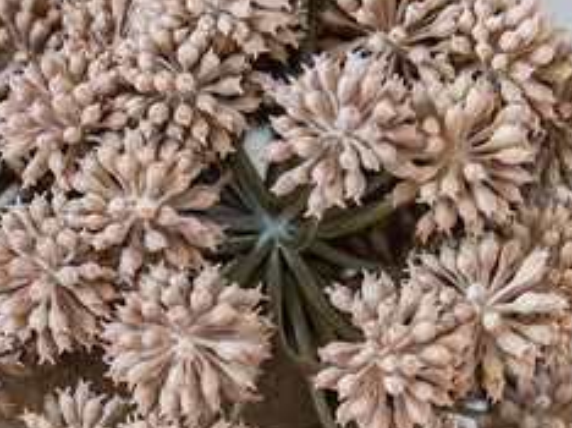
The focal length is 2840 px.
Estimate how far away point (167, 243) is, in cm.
63.6
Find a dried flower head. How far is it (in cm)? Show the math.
Pixel: (499, 306)
Opposite edges: (455, 240), (539, 365)
Span in the image = sqrt((539 - 455)^2 + (365 - 240)^2) = 151 px
Physical span ≈ 3.4 cm
Distance = focal length * physical span / span in the image = 2840 * 3.4 / 151 = 63.9 cm
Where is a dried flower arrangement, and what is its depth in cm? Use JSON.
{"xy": [147, 238], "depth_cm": 63.5}
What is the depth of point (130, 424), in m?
0.639
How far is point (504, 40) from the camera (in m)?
0.638
